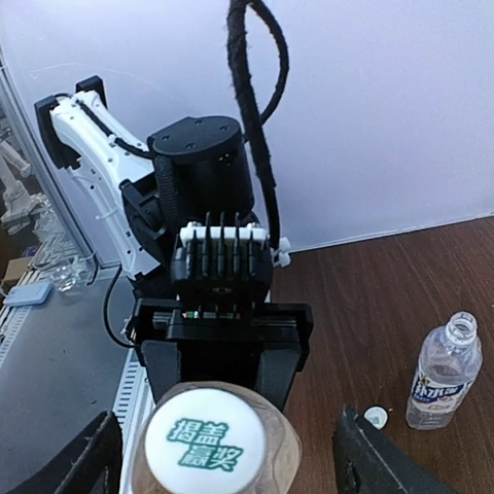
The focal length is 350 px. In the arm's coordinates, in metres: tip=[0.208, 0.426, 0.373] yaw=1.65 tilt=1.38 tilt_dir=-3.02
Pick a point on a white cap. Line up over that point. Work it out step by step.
White cap: pixel (204, 443)
Going straight down, the gripper lands at: (228, 431)
Offset right in the image ≈ -0.001 m
Offset up in the image ≈ -0.013 m
Image right, in the arm's axes = (cos(yaw), sin(yaw)) = (cos(1.65), sin(1.65)) = (-0.079, 0.997)
Image up, in the arm's axes = (-sin(yaw), cos(yaw)) = (-0.997, -0.079)
Move = offset right × image right + offset up × image up = -0.001 × (-0.079, 0.997) + (-0.013) × (-0.997, -0.079) = (0.013, 0.000) m
New position = tip + move = (0.208, 0.426) + (0.013, 0.000) = (0.221, 0.426) m
Length of the move = √(0.013² + 0.000²) = 0.013 m
Lined up already (within 0.02 m)? 0.013 < 0.02, so yes
